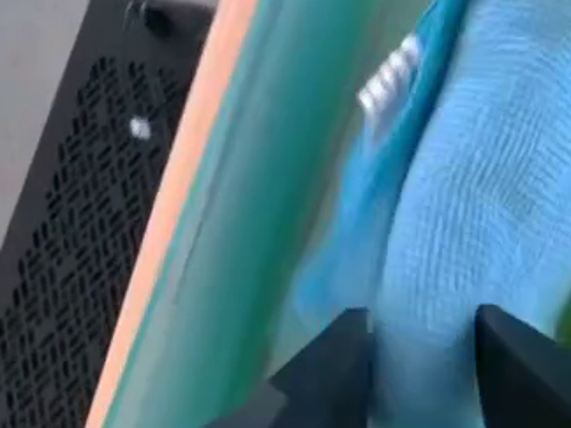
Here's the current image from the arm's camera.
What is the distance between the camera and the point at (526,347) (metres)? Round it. about 0.08 metres
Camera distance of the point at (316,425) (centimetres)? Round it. about 6 centimetres
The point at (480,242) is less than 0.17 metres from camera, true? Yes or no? yes
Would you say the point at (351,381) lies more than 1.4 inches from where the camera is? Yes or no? yes
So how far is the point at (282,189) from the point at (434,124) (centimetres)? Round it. about 6 centimetres
